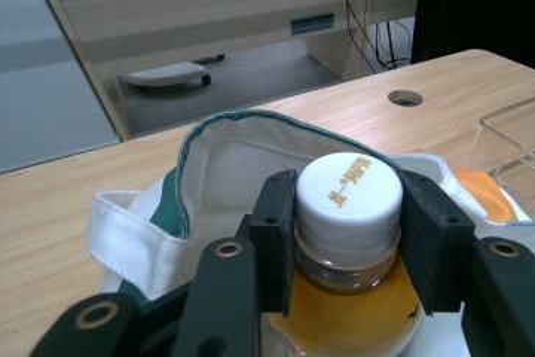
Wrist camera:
Prompt: If the white screw cap at [348, 183] were pushed directly away from the centre of the photo, which way would it move in the image, left or right?
A) left
B) right
Response: B

Prompt: With y measured upward from the image's bottom edge, which of the white screw cap at [348, 183] or the bottle at [357, 313] comes first when sorting by y ascending?
A) the white screw cap
B) the bottle
Response: B

Prompt: If this photo were flipped upside down, would the bottle at [357, 313] appear below the white screw cap at [348, 183]?
A) no
B) yes
Response: A

Prompt: After a horizontal flip of this frame, like a selfie preview, where would the bottle at [357, 313] appear: right or left?
A) right
B) left
Response: B

